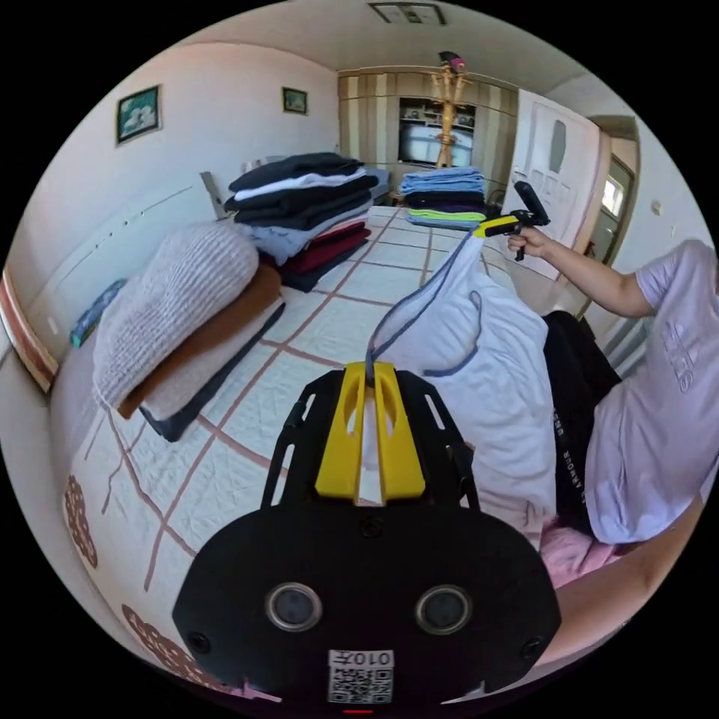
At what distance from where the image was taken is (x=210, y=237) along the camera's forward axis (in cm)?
24.7

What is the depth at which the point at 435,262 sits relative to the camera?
0.61 metres

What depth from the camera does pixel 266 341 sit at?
415 millimetres

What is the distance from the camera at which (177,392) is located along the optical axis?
0.835 ft

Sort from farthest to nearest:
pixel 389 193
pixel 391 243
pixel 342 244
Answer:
pixel 389 193
pixel 391 243
pixel 342 244

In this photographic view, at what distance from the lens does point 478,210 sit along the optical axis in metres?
0.75

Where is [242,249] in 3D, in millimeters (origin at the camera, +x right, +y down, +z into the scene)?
(-199, -195, 284)

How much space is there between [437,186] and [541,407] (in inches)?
38.86

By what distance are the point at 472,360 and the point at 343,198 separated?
0.51 m

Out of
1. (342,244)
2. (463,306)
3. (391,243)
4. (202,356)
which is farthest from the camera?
(391,243)

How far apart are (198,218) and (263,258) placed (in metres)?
1.78

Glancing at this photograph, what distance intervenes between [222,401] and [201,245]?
0.890 feet

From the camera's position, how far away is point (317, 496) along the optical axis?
61 millimetres

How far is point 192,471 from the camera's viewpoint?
0.25 metres

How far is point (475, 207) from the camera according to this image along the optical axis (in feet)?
2.42

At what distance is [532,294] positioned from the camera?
1631mm

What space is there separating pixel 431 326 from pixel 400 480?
0.40m

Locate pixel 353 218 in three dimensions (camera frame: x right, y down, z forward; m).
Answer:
(-0.025, -0.437, 0.526)

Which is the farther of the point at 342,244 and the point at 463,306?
the point at 342,244

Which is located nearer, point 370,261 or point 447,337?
point 447,337

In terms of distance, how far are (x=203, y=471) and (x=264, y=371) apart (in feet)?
0.69

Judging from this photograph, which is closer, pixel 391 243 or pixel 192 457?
pixel 192 457

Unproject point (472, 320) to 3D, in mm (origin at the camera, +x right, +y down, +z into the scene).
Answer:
(253, -105, 431)
